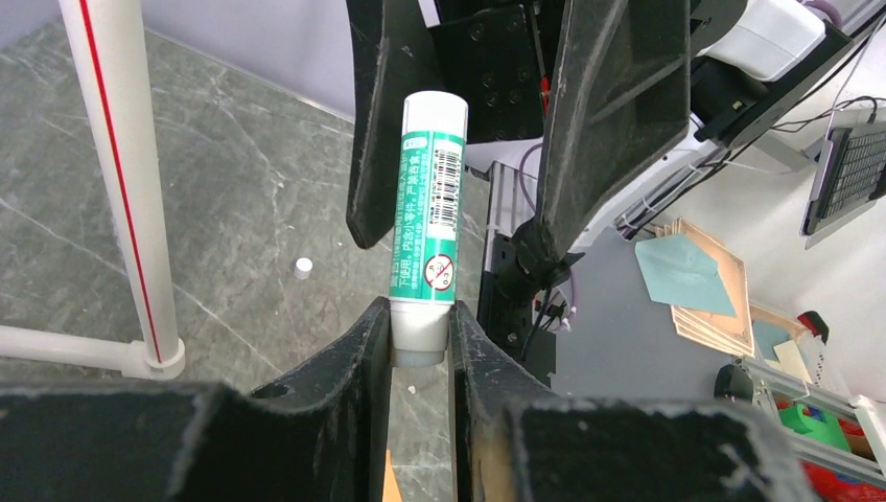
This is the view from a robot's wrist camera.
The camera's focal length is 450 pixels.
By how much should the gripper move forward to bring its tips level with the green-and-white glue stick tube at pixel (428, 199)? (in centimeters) ~1.2 cm
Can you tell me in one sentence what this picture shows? A small green and white tube with a barcode is held between black gripper jaws, above a grey marble-patterned floor with robot equipment and cluttered surfaces around it.
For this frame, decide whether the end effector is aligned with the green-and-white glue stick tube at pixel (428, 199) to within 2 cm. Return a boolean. false
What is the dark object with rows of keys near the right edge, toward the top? A keyboard
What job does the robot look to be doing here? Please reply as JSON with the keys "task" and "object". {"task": "gripping or handing over a small tube between two grippers", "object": "green and white tube"}
